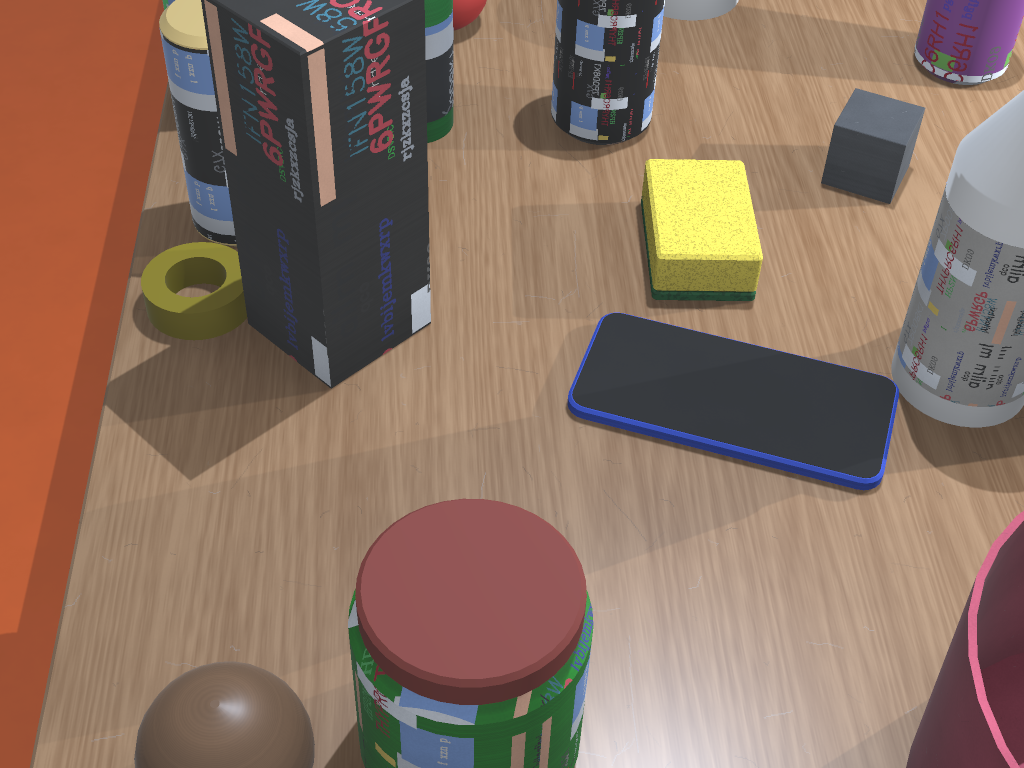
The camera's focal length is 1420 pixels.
The phone at pixel (737, 400) vs the jar at pixel (470, 641): how much deeper into the scene is the first? (in m)
0.219
How far is it from the jar at pixel (470, 641) over to the cube at pixel (872, 145)? (in m)
0.453
The spot at pixel (247, 719) vs the spot at pixel (619, 127): is the first one farther from the camera?
No.
Is the separation between the cube at pixel (872, 145) and the camera under 2 m?
Yes.
So is the spot at pixel (107, 261) further from the camera than 4 m, would you say?
No.
